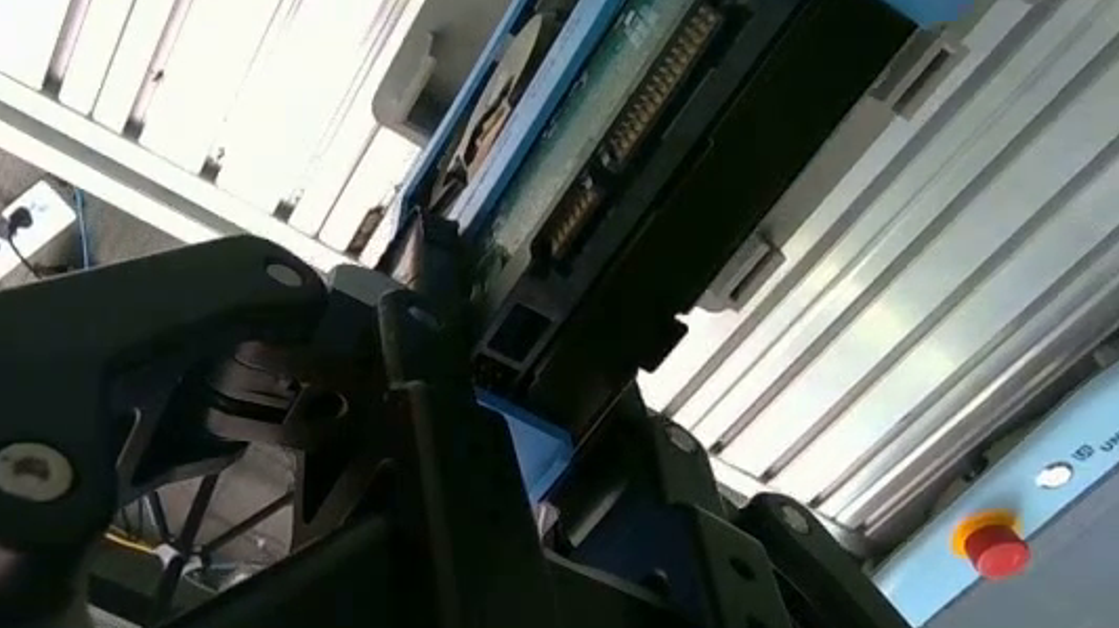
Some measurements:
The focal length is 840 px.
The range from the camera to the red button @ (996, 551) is 44.7 centimeters.
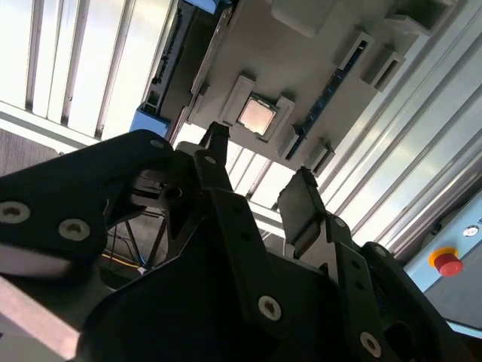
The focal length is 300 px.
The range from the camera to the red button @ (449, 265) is 37.1 centimeters.
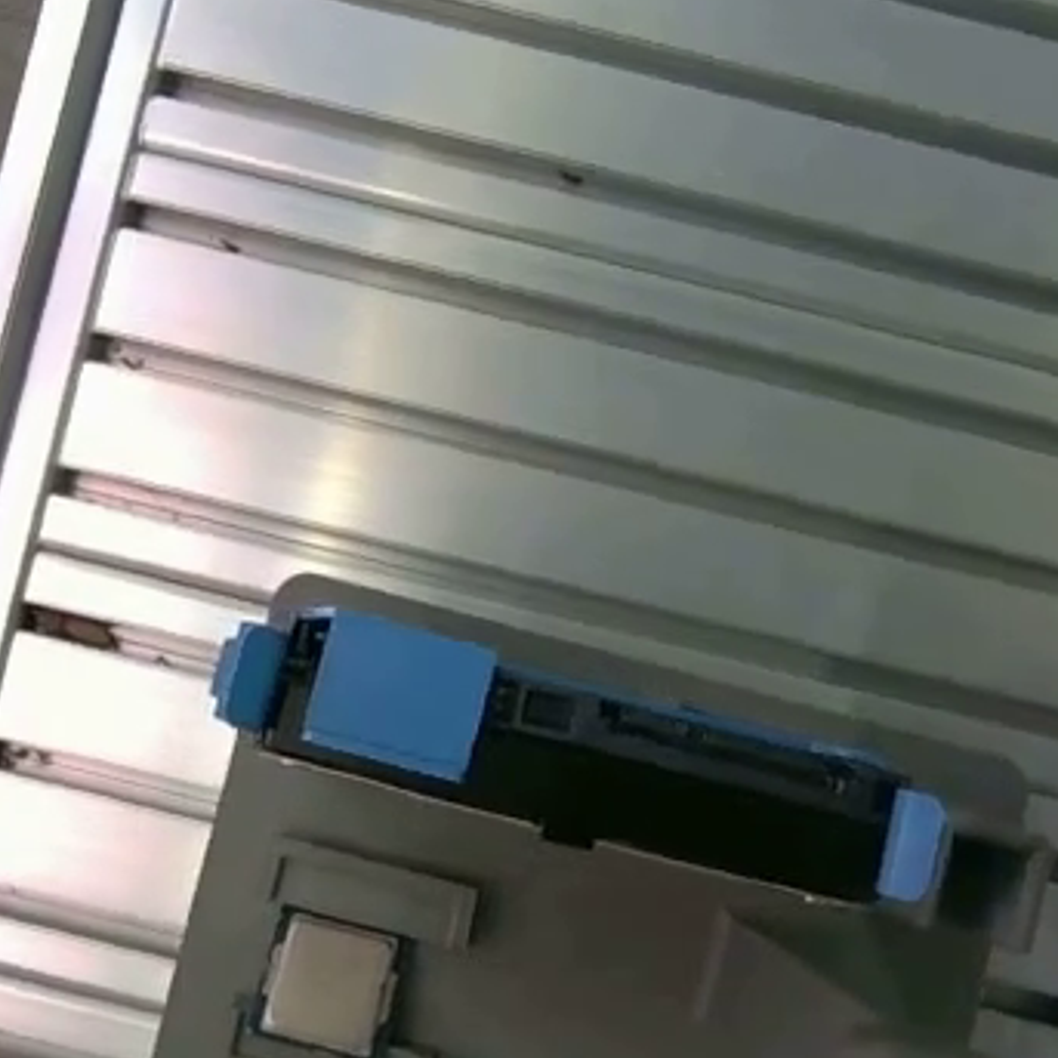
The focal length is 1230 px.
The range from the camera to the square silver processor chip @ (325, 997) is 32.6 centimeters.
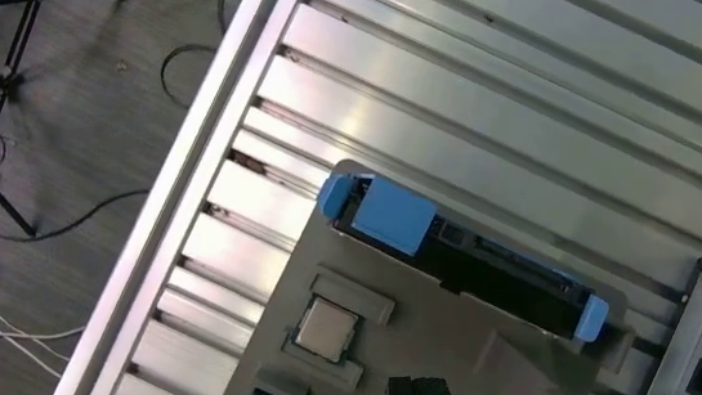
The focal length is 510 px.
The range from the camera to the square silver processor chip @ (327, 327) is 32.8 centimeters.
